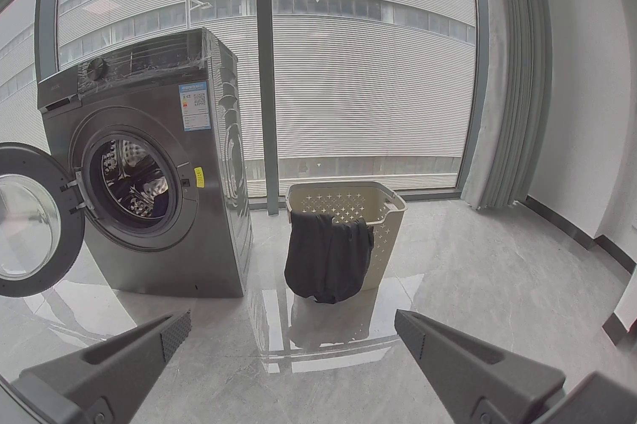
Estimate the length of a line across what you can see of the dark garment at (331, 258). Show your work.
Real size ~ 25.0 cm
Endpoints: (287, 254), (370, 263)
Apparent size = sqrt((370 - 287)**2 + (263 - 254)**2) = 83 px
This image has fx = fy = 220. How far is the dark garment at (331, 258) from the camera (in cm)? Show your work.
Distance = focal length * real size / apparent size = 220 * 25.0 / 83 = 66.3 cm
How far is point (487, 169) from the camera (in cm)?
111.7
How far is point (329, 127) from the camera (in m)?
1.271
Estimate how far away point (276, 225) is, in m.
1.214
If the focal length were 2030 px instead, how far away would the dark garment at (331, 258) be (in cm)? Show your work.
Distance = focal length * real size / apparent size = 2030 * 25.0 / 83 = 611.4 cm
